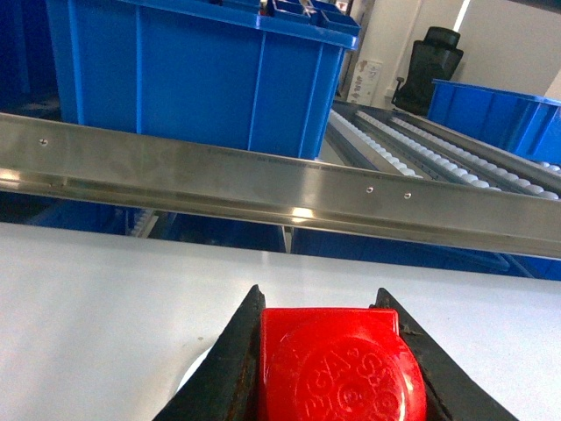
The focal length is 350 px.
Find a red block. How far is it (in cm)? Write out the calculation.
Location: (337, 369)
Edge pixels: (259, 364), (417, 364)
Span in the image = 417 − 259 = 158 px
Physical span ≈ 3.1 cm
Distance = focal length × physical span / span in the image = 350 × 3.1 / 158 = 6.9 cm
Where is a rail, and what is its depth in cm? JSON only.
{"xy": [264, 188], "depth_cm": 46.0}
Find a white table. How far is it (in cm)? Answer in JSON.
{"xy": [106, 307], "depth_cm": 42.3}
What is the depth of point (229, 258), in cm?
53.6
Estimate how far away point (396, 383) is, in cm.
6.2
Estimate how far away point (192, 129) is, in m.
0.425
